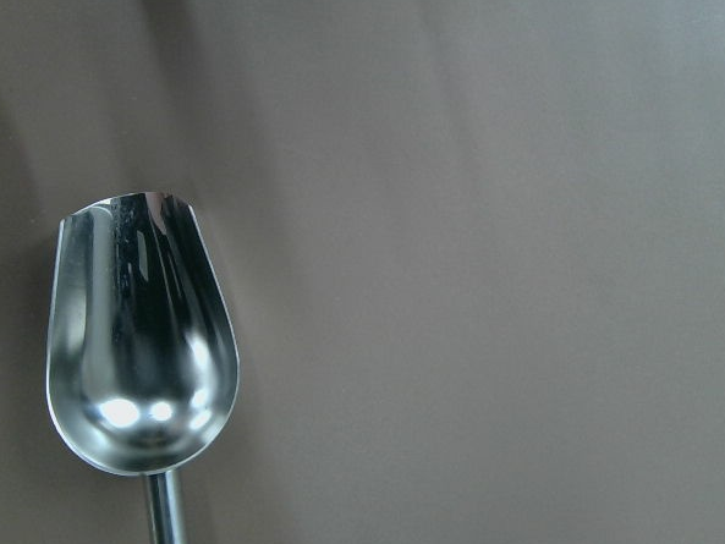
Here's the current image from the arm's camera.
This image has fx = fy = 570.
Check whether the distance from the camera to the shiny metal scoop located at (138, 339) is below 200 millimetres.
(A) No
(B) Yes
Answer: (A) No
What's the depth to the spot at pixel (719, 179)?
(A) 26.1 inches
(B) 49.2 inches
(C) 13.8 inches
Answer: (C) 13.8 inches
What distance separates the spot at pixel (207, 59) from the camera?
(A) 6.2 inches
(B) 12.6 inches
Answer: (B) 12.6 inches
